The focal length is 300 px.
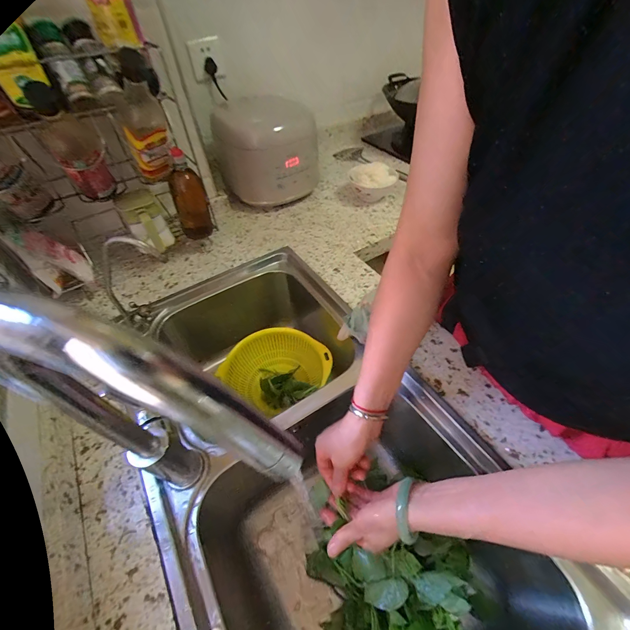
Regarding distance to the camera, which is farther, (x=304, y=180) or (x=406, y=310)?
(x=304, y=180)

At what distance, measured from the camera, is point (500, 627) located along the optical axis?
1.381ft

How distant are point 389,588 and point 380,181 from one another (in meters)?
0.80

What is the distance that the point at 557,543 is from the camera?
0.25m

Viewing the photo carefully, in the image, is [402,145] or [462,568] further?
[402,145]

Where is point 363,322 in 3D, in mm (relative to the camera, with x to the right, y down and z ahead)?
(81, 13, 500)

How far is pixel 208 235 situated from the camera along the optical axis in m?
0.70

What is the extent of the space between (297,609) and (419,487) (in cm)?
30.9

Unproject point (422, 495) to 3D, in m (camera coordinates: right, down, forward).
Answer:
(0.120, 0.201, 0.336)

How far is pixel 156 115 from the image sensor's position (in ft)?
1.80

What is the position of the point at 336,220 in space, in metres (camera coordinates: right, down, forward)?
(0.054, -0.242, 0.769)

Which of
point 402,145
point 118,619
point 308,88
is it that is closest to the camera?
point 118,619

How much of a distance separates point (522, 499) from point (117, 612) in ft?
1.37

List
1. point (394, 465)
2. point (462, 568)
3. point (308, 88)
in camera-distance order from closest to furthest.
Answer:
point (462, 568), point (394, 465), point (308, 88)

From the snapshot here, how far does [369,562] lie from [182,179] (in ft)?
2.42

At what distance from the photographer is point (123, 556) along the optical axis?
0.34m

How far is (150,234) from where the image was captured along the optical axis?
61.2 centimetres

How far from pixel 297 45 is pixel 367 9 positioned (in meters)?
0.40

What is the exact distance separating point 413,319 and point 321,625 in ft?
1.56

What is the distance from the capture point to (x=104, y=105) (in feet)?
1.56

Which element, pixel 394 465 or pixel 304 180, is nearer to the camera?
pixel 394 465

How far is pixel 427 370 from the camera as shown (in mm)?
482

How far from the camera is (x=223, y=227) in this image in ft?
2.50
